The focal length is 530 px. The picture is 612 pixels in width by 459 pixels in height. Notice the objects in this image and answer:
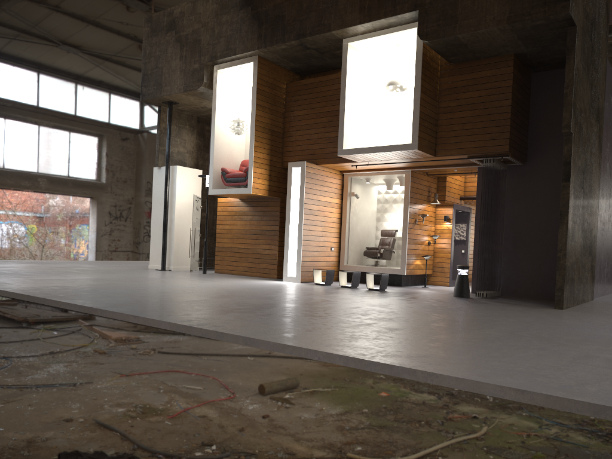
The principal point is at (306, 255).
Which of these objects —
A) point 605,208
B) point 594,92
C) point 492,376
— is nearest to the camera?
point 492,376

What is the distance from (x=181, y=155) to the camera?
17.2 meters

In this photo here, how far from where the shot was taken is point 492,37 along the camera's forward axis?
397 inches

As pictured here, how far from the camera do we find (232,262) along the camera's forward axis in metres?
15.5

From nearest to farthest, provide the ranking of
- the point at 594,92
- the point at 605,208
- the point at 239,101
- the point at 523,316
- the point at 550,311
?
the point at 523,316 < the point at 550,311 < the point at 594,92 < the point at 605,208 < the point at 239,101

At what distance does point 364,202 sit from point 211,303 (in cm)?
832

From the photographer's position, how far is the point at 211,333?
18.4 ft

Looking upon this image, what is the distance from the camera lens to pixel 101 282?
35.7 feet

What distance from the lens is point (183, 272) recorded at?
618 inches

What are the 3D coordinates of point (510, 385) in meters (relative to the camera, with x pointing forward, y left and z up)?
(3.83, -1.48, -0.94)

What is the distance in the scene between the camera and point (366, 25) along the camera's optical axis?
37.4ft

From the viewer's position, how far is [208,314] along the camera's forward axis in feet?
22.5

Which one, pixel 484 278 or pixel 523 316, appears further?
pixel 484 278

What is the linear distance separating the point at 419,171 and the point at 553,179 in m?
3.41

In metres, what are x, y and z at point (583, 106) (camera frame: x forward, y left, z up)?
(10.21, -5.34, 2.88)

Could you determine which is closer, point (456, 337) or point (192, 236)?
point (456, 337)

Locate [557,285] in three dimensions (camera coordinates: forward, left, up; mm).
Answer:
(9715, -4623, -540)

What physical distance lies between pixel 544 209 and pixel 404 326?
6.86 m

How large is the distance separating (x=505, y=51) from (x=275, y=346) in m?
8.72

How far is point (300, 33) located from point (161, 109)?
19.8 ft

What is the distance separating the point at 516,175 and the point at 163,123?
1050 centimetres

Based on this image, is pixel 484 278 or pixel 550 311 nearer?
pixel 550 311

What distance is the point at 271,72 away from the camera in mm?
13940
